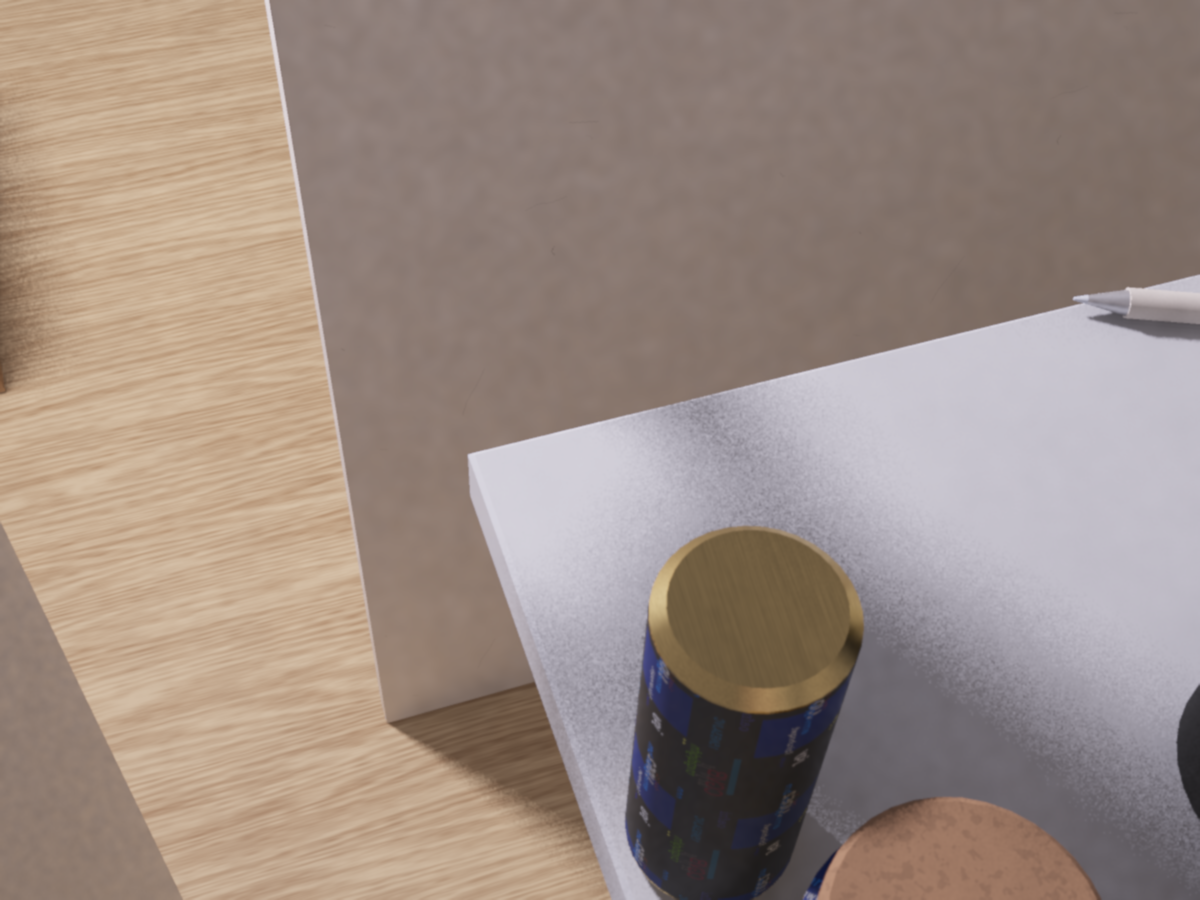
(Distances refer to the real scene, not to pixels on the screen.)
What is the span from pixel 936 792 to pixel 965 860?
13.6cm

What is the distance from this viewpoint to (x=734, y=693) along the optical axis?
36.9 cm

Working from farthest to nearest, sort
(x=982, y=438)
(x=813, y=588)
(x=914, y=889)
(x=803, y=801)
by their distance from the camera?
(x=982, y=438), (x=803, y=801), (x=813, y=588), (x=914, y=889)

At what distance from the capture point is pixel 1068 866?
1.198 feet

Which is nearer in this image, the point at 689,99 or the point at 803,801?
the point at 803,801

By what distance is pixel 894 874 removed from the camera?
36.3cm

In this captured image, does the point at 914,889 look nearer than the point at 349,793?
Yes

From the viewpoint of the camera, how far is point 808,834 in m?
0.489

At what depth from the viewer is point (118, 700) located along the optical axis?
1.462m

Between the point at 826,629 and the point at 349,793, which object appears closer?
the point at 826,629

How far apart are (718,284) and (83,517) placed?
0.790m

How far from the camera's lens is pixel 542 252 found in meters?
1.026

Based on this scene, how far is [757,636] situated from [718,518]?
18.4cm

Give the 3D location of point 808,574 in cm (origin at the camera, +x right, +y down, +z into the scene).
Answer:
(5.2, 3.1, 38.8)

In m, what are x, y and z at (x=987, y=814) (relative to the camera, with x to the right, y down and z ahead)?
(0.092, 0.087, 0.372)

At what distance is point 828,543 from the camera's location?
555mm

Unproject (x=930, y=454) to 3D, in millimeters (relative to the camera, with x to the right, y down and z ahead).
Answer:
(122, 2, 580)

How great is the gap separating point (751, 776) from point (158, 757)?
3.740ft

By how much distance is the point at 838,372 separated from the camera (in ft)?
1.977

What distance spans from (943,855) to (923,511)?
0.215 m

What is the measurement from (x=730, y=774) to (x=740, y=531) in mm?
62

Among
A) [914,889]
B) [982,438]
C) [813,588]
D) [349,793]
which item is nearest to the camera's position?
[914,889]

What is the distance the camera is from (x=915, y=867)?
0.364 metres
